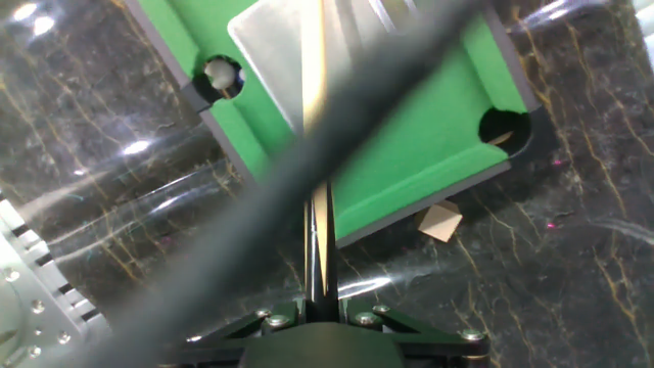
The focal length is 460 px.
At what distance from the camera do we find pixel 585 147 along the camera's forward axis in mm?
425

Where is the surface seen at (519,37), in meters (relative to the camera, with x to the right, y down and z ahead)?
(0.163, -0.122, 0.398)

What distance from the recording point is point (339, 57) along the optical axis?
34.9 cm

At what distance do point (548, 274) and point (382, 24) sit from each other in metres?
0.306

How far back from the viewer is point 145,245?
0.490 metres

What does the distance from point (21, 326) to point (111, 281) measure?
0.130 m

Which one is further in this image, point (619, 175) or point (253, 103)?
point (619, 175)

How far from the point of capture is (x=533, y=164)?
43.4 centimetres

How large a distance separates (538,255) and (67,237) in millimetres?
486

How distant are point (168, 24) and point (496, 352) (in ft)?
1.500

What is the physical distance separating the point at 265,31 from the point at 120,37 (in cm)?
16.2

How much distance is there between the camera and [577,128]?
42.0 centimetres

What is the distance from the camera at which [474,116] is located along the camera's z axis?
368 millimetres

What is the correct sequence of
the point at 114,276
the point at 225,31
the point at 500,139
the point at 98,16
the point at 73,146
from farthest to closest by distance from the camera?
the point at 114,276
the point at 73,146
the point at 98,16
the point at 500,139
the point at 225,31

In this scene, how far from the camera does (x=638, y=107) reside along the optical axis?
41.1cm

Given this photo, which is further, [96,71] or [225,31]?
[96,71]

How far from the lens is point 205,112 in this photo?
0.371 m

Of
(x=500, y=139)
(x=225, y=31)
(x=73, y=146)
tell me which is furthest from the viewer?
(x=73, y=146)

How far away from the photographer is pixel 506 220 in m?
0.452

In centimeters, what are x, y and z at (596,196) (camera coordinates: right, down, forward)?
(25.1, 1.6, 43.8)

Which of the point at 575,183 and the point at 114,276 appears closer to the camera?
the point at 575,183

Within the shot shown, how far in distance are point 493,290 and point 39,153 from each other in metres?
0.480

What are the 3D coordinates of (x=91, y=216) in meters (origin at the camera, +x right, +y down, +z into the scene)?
(-0.248, 0.038, 0.482)
